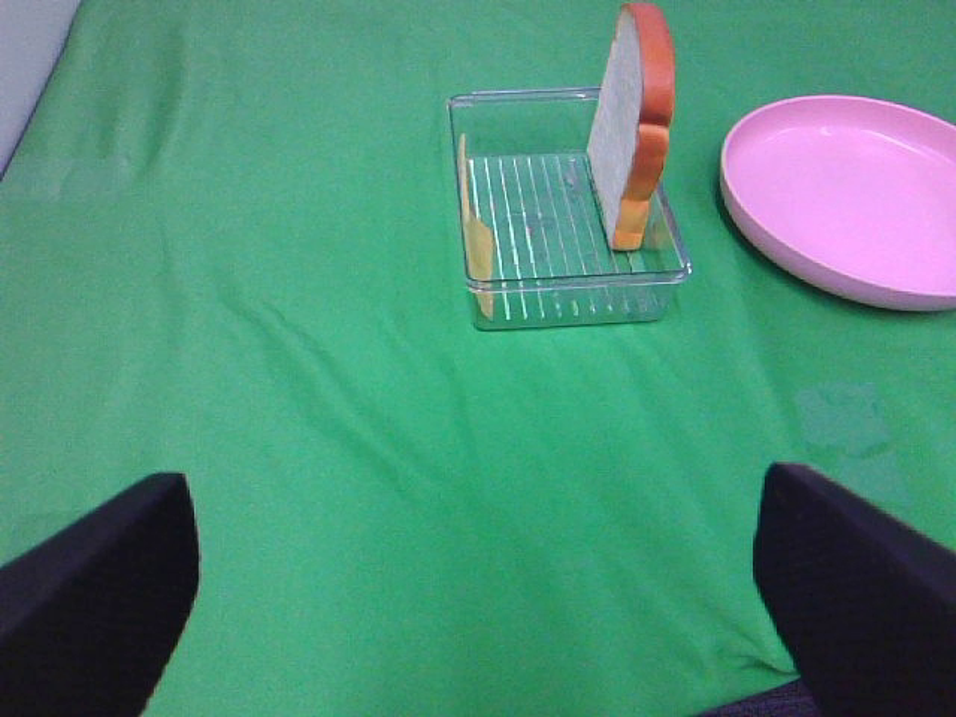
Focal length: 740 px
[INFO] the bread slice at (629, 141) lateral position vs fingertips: 0.099 metres to the right
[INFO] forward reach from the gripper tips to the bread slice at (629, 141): 0.358 metres
